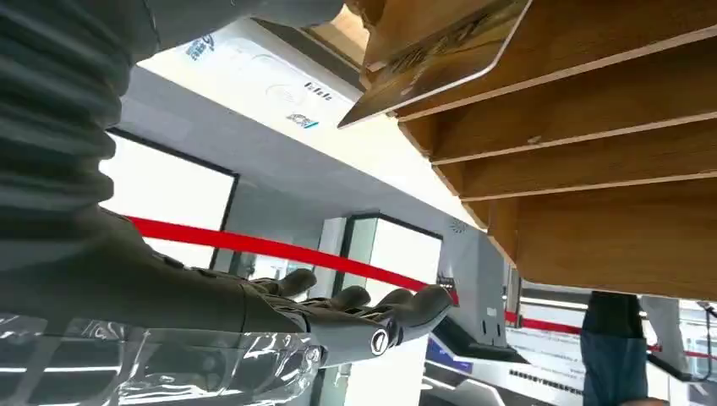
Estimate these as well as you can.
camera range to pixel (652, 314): 264 cm
